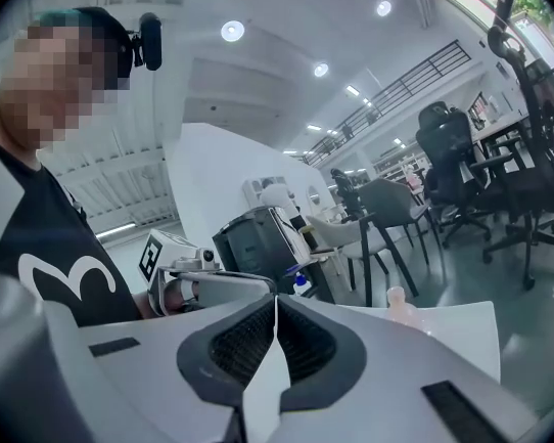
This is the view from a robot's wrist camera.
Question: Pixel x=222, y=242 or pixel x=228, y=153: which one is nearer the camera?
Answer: It's pixel x=222, y=242.

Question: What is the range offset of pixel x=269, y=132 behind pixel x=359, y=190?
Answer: 5.17m more distance.

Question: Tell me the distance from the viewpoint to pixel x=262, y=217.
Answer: About 1.52m.

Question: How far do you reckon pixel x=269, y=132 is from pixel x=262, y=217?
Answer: Around 6.29m.

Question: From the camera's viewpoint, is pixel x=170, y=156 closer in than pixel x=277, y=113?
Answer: yes

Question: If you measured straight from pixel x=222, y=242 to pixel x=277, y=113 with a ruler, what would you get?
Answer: Around 6.23m, point to point.

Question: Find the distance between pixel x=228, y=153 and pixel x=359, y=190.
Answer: About 2.75m, straight-line.

